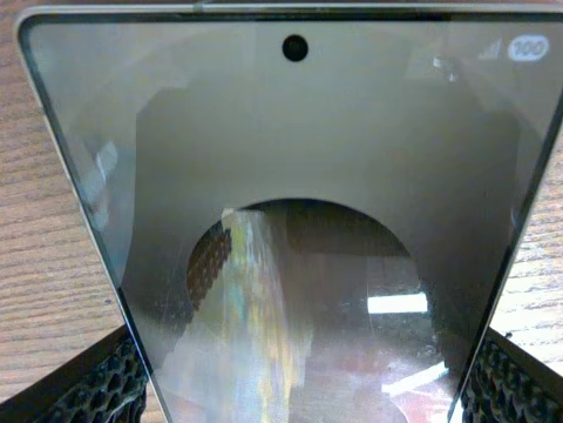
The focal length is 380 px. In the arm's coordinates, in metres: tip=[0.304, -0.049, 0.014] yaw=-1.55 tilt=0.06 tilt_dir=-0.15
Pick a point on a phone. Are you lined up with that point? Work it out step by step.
Phone: pixel (303, 145)
Going straight down, the gripper lands at: (304, 287)
Offset right in the picture ≈ -0.001 m
Offset up in the picture ≈ 0.053 m
Picture right, in the arm's axes = (cos(yaw), sin(yaw)) = (cos(-1.55), sin(-1.55)) = (0.021, -1.000)
Picture up, in the arm's axes = (-sin(yaw), cos(yaw)) = (1.000, 0.021)
Move = offset right · picture right + offset up · picture up = -0.001 · (0.021, -1.000) + 0.053 · (1.000, 0.021) = (0.053, 0.002) m
New position = tip + move = (0.304, -0.049) + (0.053, 0.002) = (0.357, -0.047) m
Length of the move = √(0.053² + 0.002²) = 0.053 m
Lined up (within 0.02 m)? 0.053 ≥ 0.02, so no
